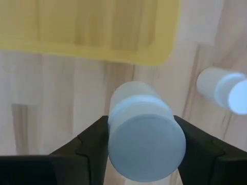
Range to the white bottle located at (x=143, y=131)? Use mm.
77 millimeters
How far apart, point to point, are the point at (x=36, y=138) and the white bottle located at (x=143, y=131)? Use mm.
229 millimeters
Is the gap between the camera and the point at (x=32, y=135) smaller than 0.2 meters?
No
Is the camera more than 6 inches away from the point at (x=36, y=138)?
Yes
